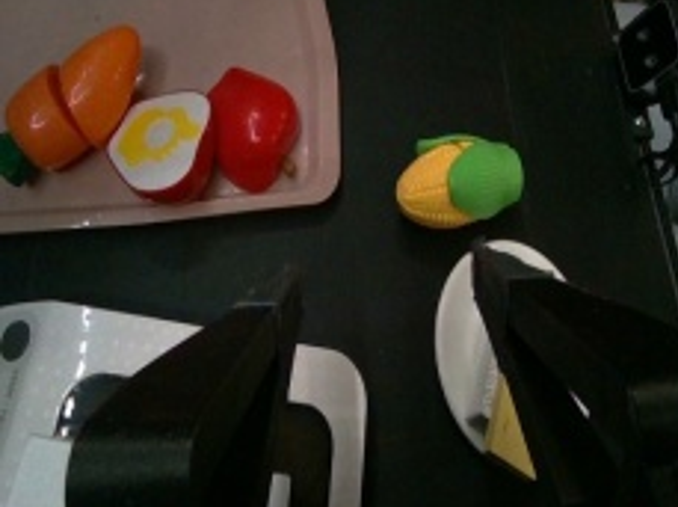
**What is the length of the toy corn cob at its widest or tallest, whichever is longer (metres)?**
0.079

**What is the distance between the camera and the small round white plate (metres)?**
0.281

